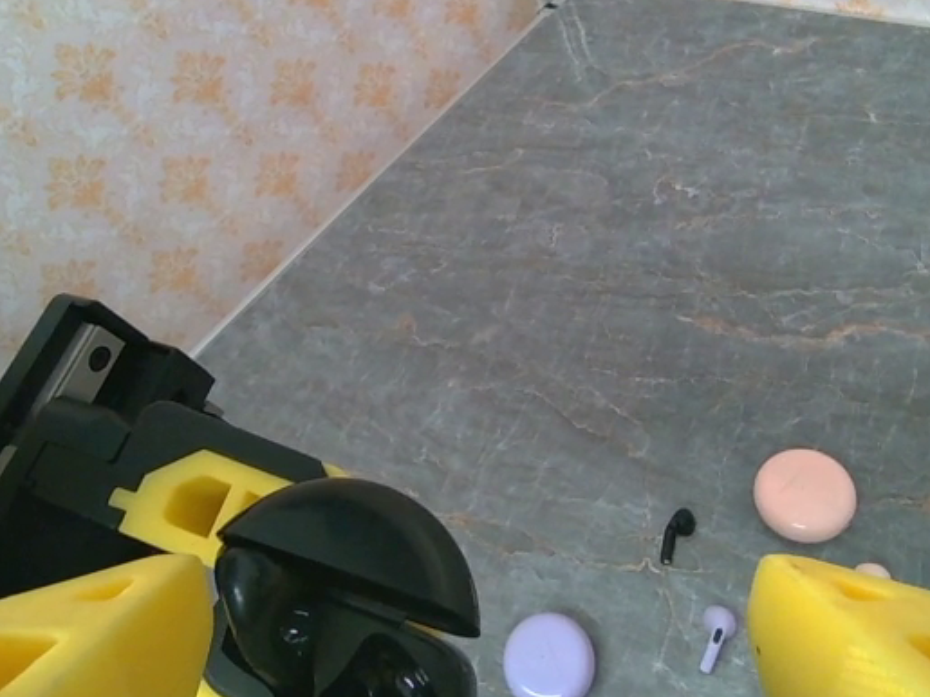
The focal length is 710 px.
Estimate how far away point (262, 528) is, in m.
0.114
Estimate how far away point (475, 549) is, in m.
0.440
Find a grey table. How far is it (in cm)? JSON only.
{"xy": [651, 255], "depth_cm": 52.0}
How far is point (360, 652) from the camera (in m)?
0.117
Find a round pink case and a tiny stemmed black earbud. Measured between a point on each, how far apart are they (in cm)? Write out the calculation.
Round pink case: pixel (804, 493), depth ≈ 36.5 cm
Tiny stemmed black earbud: pixel (676, 533), depth ≈ 39.5 cm
Gap across the image ≈ 6.5 cm
Depth gap = 39.5 - 36.5 = 3.0 cm
Straight-line distance = √(gap across the image² + depth gap²) = √(6.5² + 3.0²) = 7.2 cm
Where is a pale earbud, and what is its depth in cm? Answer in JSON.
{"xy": [716, 631], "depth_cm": 35.4}
